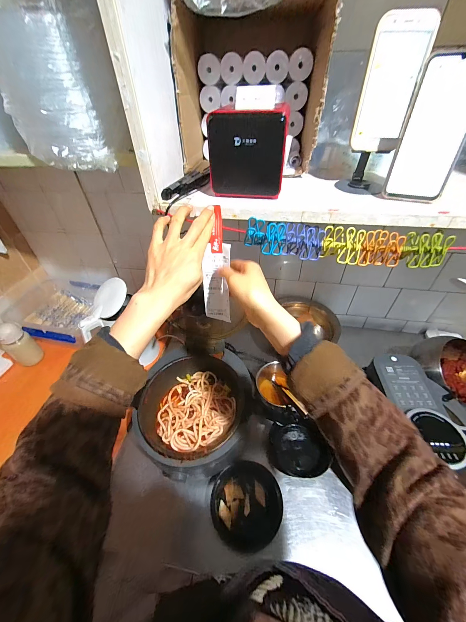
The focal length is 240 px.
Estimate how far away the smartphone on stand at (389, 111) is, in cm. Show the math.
Edges: (414, 8), (351, 193)
Physical span: about 29.8 cm
Apparent span = sqrt((414 - 351)^2 + (193 - 8)^2) = 195 px
Depth = focal length * physical span / apparent span = 240 * 29.8 / 195 = 36.7 cm
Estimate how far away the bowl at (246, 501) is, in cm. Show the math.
Edges: (246, 460), (246, 553)
Physical span: about 23.3 cm
Apparent span = 553 - 460 = 93 px
Depth = focal length * physical span / apparent span = 240 * 23.3 / 93 = 60.1 cm
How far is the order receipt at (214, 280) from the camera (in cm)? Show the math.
Edges: (223, 242), (223, 321)
Physical span: about 14.2 cm
Apparent span = 321 - 242 = 79 px
Depth = focal length * physical span / apparent span = 240 * 14.2 / 79 = 43.1 cm
